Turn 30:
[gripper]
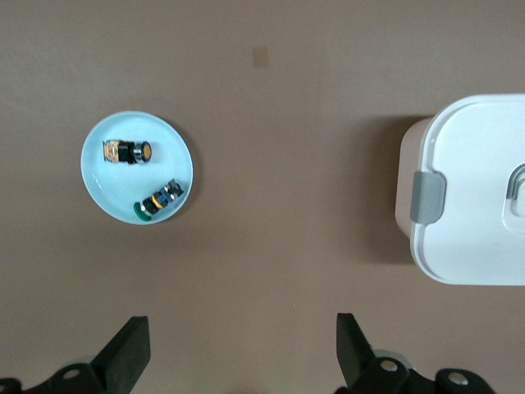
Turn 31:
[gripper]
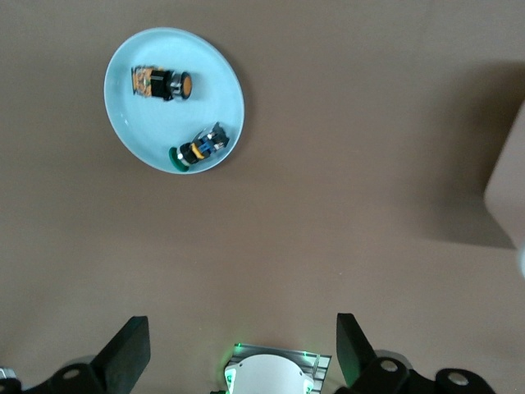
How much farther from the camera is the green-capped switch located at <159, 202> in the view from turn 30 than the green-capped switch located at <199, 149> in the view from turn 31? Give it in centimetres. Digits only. 9.5
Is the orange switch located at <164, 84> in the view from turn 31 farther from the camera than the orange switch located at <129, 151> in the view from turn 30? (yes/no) No
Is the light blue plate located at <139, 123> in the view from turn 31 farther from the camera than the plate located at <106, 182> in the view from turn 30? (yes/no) No
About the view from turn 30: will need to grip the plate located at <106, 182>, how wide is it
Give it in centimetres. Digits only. 18.5
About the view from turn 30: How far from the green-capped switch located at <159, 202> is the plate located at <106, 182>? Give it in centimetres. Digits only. 10.9
